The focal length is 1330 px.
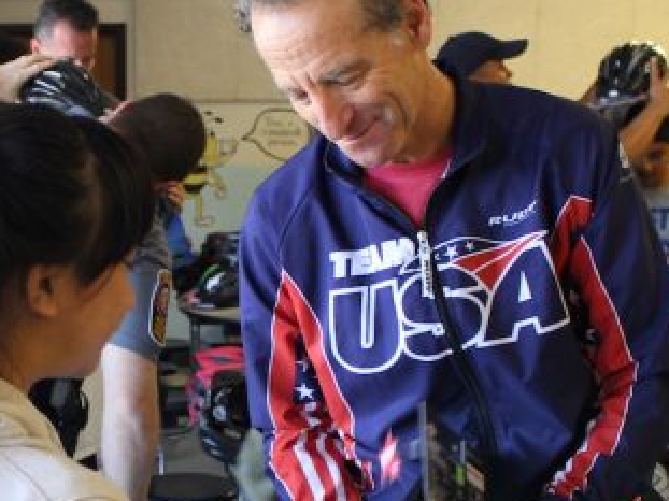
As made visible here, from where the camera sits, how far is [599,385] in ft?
5.56

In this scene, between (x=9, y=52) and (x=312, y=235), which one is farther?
(x=9, y=52)

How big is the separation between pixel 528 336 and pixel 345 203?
286mm

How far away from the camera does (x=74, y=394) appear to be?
2975mm

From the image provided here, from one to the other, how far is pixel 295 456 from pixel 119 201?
0.64 m

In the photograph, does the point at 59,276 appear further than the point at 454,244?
No

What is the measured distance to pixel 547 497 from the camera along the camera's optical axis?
1.57 m

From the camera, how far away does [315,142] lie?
178cm

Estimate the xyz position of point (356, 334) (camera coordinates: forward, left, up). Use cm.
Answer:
(168, -3, -11)

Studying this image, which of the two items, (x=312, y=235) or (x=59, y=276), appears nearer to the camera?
(x=59, y=276)

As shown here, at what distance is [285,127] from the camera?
8.94 m

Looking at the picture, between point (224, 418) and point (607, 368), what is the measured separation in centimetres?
226

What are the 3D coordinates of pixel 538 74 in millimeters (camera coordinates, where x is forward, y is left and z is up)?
(9102, -1325, 1153)

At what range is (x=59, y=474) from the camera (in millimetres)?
1051

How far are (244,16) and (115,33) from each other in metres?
7.27

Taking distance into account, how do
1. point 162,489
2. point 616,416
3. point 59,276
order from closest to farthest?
point 59,276 < point 616,416 < point 162,489

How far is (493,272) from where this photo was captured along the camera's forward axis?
1639 mm

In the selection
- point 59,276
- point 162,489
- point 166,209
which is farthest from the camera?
point 162,489

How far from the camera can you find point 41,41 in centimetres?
387

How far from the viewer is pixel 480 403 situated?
1638mm

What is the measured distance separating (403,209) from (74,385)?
1469mm

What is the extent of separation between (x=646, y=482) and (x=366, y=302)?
393 mm

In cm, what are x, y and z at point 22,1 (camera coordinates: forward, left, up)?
(856, 202, 162)
